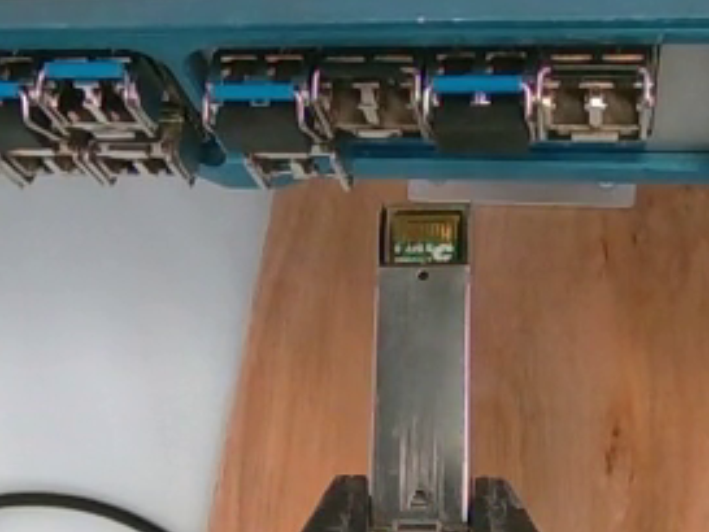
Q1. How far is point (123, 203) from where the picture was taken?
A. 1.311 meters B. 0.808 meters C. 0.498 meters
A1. C. 0.498 meters

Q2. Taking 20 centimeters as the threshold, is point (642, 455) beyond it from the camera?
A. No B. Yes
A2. B. Yes

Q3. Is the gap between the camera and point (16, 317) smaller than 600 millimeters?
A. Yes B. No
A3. A. Yes

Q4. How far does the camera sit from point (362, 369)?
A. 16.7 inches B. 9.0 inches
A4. A. 16.7 inches

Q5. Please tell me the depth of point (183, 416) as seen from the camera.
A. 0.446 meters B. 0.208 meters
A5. A. 0.446 meters

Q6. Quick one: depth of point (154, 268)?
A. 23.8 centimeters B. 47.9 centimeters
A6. B. 47.9 centimeters

